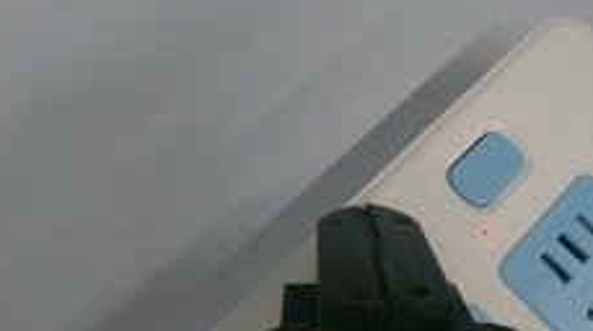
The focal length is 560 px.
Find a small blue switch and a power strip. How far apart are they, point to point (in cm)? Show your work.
Small blue switch: pixel (488, 166), depth: about 12.5 cm
Power strip: pixel (586, 205), depth: about 12.5 cm
Gap in the image plane: about 2.4 cm
Depth gap = 12.5 - 12.5 = 0.0 cm
Straight-line distance = sqrt(gap in the image plane^2 + depth gap^2) = sqrt(2.4^2 + 0.0^2) = 2.4 cm
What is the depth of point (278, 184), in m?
0.150
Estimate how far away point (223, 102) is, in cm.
15.5
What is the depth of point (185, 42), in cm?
15.8
